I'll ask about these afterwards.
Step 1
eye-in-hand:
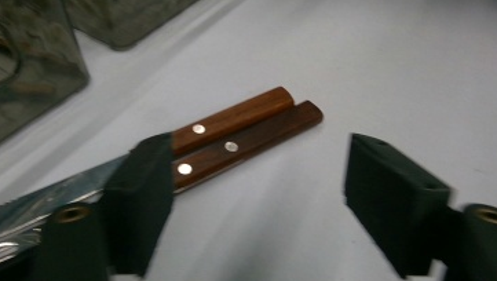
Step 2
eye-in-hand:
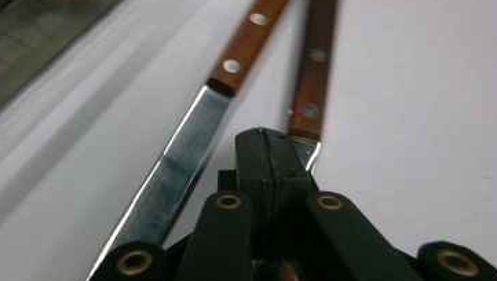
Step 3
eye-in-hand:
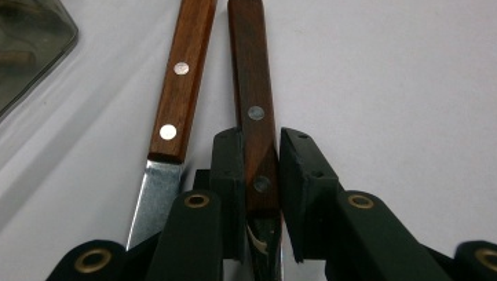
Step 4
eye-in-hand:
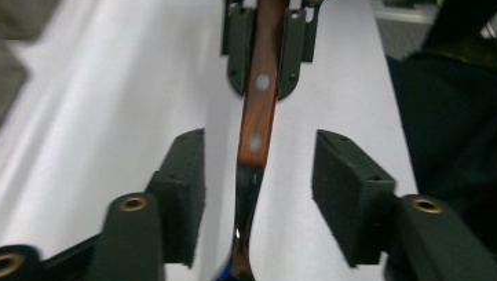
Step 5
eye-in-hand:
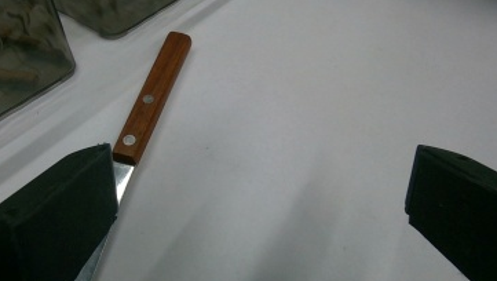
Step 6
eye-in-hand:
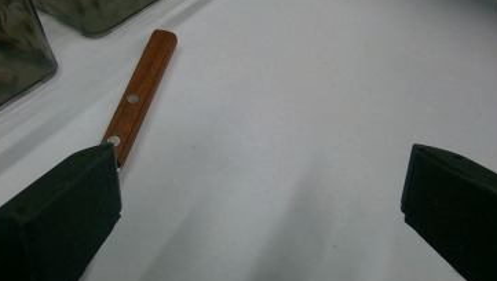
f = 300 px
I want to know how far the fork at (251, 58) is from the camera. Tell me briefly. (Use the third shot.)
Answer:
It's 10.3 cm away.
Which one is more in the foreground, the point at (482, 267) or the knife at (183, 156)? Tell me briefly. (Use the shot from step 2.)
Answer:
Should be the point at (482, 267).
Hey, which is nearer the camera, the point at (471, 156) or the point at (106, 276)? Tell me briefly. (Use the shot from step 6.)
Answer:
Going with the point at (106, 276).
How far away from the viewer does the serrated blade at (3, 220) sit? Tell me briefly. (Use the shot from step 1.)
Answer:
Roughly 12.2 cm from the viewpoint.
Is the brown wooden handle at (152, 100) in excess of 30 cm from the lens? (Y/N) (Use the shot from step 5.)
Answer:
N
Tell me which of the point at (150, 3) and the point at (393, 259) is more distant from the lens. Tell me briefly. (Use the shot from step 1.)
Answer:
the point at (150, 3)
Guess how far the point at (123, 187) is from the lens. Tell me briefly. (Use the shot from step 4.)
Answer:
17.1 cm, roughly.
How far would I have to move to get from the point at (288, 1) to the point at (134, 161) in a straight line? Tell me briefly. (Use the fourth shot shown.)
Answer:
Approximately 12.5 cm.
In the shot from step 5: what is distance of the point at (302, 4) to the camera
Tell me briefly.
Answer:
25.7 cm.
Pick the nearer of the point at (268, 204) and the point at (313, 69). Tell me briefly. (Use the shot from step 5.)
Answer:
The point at (268, 204) is in front.
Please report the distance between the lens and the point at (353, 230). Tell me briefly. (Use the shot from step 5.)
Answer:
It's roughly 14.2 cm from the lens.
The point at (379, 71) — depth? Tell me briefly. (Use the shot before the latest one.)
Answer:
It's 21.9 cm away.
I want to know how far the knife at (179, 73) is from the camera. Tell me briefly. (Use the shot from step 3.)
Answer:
I'd estimate 11.5 cm.
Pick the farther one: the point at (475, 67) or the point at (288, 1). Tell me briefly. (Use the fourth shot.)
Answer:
The farther one is the point at (475, 67).
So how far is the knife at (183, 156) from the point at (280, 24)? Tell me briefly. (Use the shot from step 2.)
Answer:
7.8 cm or so.
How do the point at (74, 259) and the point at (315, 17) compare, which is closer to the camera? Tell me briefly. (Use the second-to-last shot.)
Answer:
Should be the point at (74, 259).
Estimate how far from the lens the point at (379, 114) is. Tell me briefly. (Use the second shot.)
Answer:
Close to 12.7 cm.
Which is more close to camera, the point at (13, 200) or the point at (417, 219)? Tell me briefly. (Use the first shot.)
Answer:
Should be the point at (417, 219).
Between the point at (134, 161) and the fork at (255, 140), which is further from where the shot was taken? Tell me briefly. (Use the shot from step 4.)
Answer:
The more distant is the point at (134, 161).
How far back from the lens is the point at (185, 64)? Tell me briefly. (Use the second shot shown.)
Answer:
Depth: 12.7 cm.
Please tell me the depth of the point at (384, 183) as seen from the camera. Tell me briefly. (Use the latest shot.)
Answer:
The point at (384, 183) sits about 16.0 cm away.
